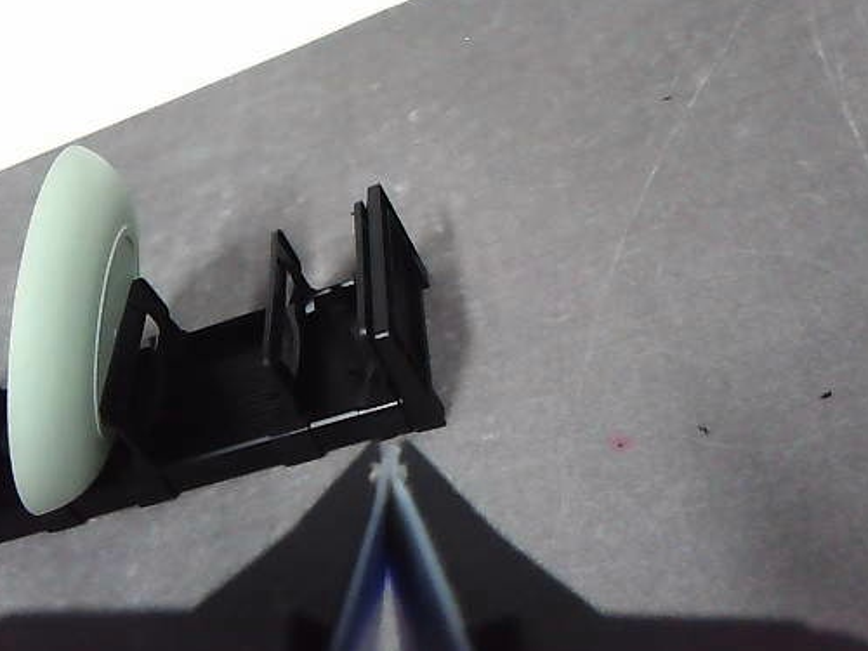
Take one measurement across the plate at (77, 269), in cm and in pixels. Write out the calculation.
Physical size ≈ 18.1 cm
Edges: (41, 512), (96, 155)
Size in pixels = √((96 − 41)² + (512 − 155)²) = 361 px
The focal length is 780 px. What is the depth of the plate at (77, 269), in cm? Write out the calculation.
Depth = focal length × physical size ÷ size in pixels = 780 × 18.1 ÷ 361 = 39.1 cm
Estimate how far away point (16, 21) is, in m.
0.756
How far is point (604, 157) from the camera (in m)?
0.502
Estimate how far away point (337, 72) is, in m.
0.716
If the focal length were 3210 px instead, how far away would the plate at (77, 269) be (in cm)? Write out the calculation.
Depth = focal length × physical size ÷ size in pixels = 3210 × 18.1 ÷ 361 = 160.9 cm
